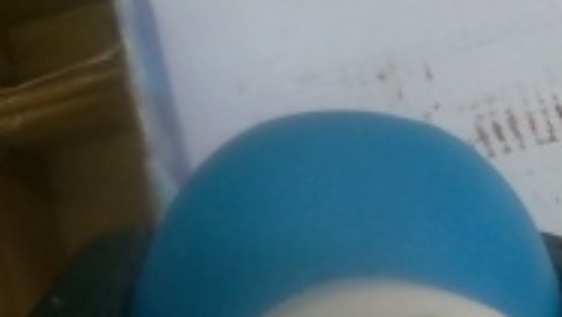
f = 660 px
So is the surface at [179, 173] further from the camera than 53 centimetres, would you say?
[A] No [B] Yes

[A]

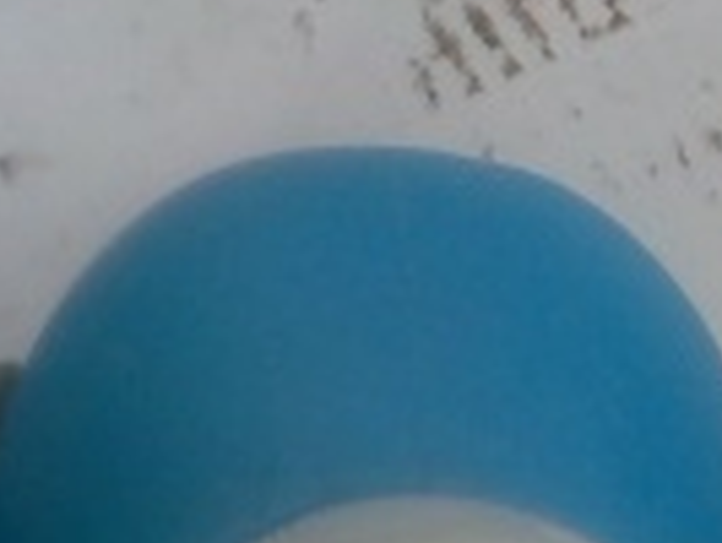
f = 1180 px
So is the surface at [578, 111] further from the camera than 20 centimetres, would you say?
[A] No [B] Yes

[B]

